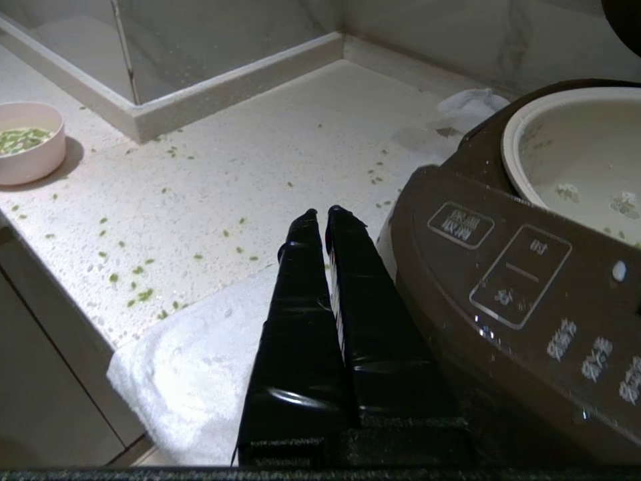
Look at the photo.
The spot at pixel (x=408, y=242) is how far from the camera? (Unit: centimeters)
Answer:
17.3 centimeters
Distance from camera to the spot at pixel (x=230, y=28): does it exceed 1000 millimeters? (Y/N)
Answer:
N
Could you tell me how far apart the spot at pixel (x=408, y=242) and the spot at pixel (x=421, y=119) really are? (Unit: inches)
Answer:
19.8 inches
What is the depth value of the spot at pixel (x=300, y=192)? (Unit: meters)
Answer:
0.493 meters
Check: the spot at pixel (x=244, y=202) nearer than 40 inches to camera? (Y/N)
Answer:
Y
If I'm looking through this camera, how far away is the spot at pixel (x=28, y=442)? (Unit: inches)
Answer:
27.8 inches
